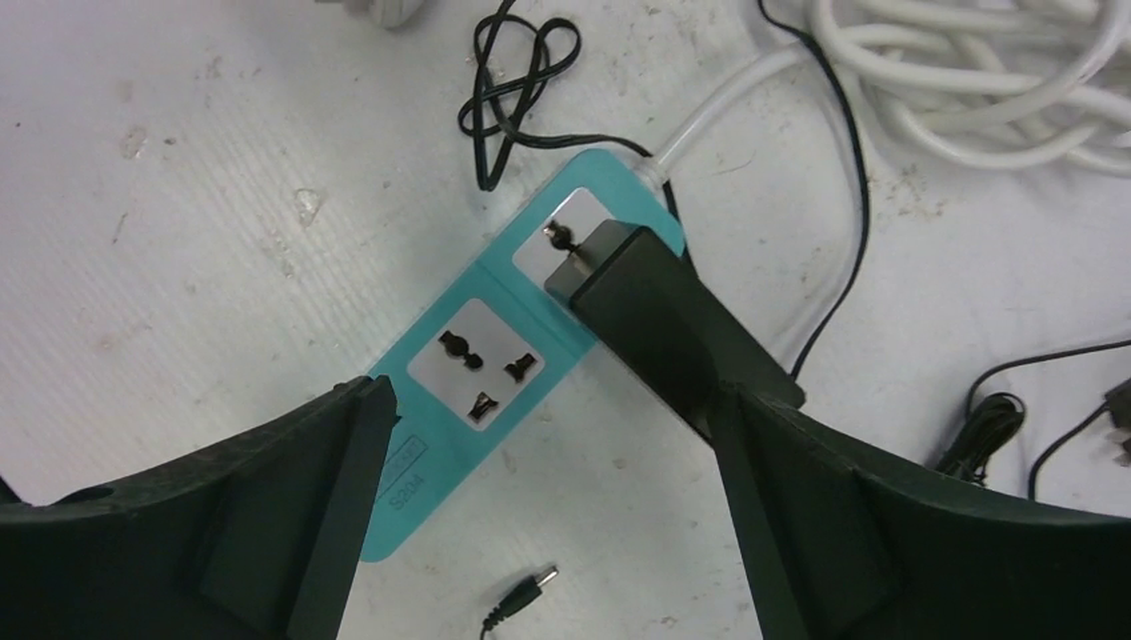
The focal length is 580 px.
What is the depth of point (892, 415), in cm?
24.9
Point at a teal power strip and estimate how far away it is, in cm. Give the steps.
Location: (464, 406)
Edge pixels: (432, 304), (537, 403)
Size in pixels = sqrt((537 - 432)**2 + (403 - 304)**2) = 144 px
Physical size ~ 4.8 cm
Distance from the camera = focal length * physical size / size in pixels = 580 * 4.8 / 144 = 19.3 cm
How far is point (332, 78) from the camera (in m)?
0.199
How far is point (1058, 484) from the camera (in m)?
0.267
